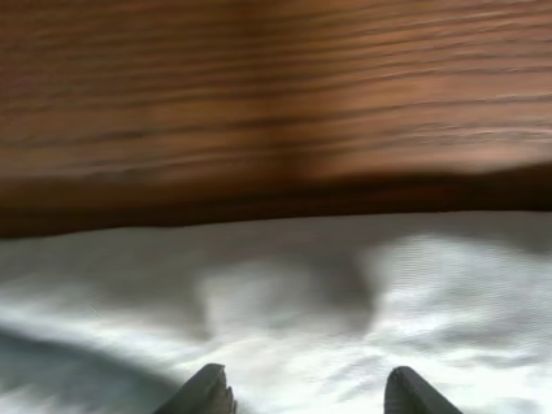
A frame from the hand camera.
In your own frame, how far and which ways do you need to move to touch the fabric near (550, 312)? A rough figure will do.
Right: 58 millimetres, up: 13 millimetres, forward: 10 millimetres.

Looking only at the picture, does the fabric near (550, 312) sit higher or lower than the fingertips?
Higher.

